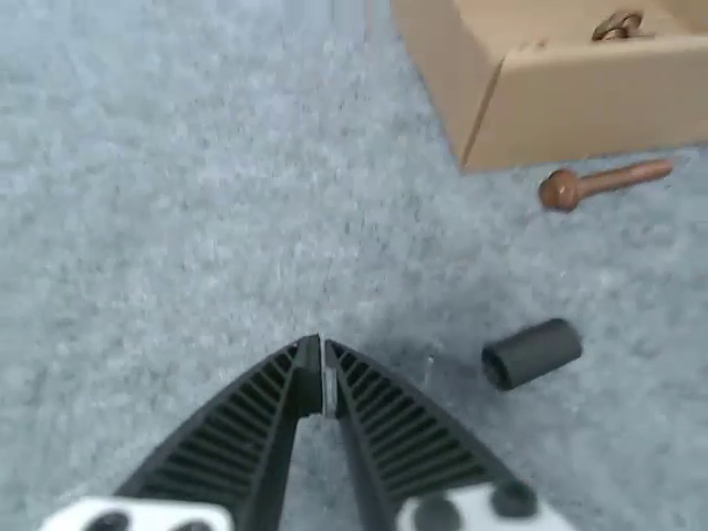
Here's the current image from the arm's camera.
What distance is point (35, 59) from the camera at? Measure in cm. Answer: About 27.5 cm from the camera.
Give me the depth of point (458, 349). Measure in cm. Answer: 20.5 cm from the camera.
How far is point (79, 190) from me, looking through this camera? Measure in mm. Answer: It's about 233 mm away.
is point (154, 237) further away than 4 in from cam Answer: Yes
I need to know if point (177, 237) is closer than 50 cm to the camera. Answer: Yes
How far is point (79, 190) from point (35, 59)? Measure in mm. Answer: I'd say 102 mm.
